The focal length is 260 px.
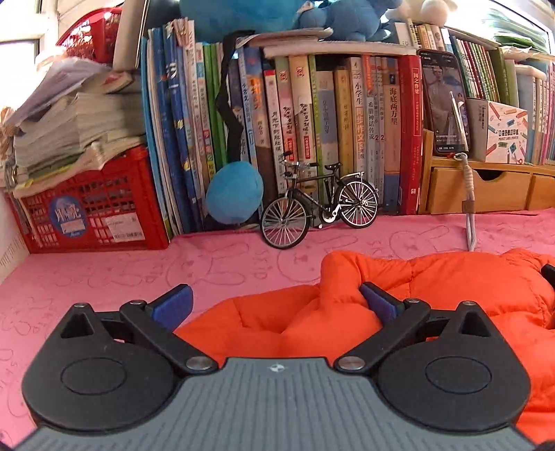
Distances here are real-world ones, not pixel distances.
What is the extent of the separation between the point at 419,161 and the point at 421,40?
0.201 meters

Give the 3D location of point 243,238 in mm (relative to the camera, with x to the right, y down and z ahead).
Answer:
(-42, 17, 327)

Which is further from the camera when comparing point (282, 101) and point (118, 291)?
point (282, 101)

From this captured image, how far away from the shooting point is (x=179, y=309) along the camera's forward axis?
0.117m

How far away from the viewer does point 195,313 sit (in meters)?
0.227

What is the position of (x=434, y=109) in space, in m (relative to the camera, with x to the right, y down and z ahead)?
(0.225, -0.165, 0.292)

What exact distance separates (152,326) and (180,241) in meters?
0.278

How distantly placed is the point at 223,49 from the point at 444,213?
37.3 cm

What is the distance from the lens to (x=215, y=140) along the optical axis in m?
0.315

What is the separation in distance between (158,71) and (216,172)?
155 mm

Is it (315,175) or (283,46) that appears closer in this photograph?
(283,46)

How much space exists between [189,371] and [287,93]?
0.322 meters

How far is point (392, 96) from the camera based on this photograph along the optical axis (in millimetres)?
293

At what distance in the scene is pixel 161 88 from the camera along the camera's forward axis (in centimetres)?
25.9

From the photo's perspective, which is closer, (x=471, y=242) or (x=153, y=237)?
(x=471, y=242)

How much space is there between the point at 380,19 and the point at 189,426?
0.417 metres

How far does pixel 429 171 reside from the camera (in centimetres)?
30.8

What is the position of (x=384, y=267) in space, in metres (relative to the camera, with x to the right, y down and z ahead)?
(0.066, 0.027, 0.149)

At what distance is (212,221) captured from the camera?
0.341m

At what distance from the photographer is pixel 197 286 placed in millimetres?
261

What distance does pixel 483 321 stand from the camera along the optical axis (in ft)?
0.219
